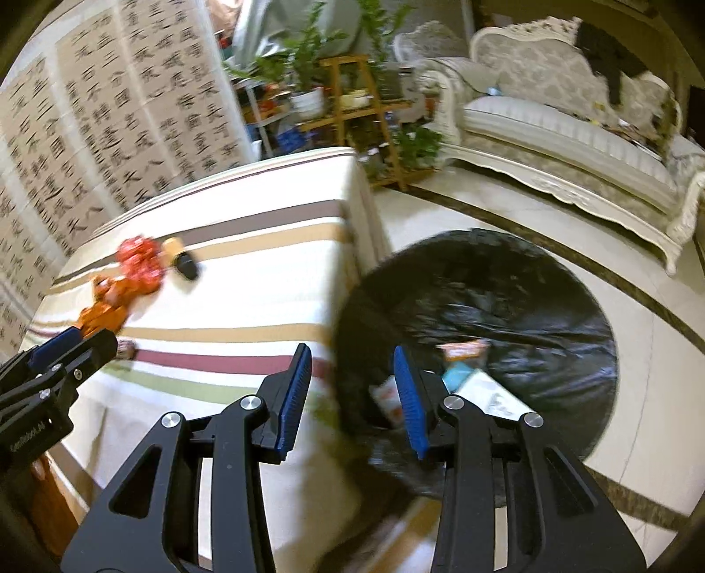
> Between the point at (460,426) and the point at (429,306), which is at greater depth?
The point at (429,306).
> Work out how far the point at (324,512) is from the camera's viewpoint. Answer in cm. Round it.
10 cm.
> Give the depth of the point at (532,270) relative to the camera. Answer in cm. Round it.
27 cm.
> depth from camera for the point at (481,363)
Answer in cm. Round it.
25 cm.
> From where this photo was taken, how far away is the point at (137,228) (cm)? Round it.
35 cm.
